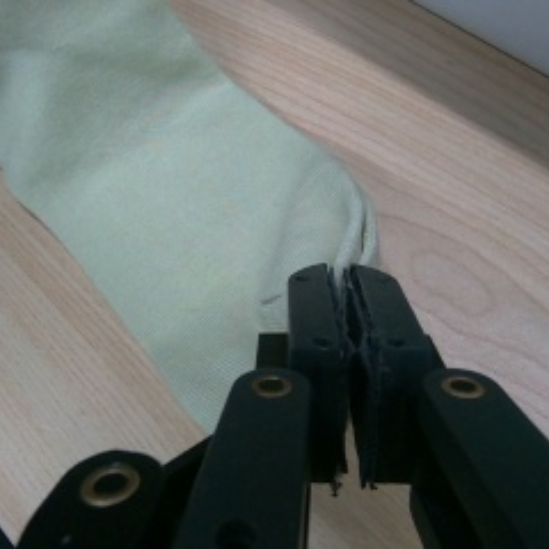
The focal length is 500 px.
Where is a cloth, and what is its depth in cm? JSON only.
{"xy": [195, 200], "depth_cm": 13.7}
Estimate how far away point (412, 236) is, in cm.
14.2
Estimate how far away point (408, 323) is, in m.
0.081
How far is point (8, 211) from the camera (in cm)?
16.8
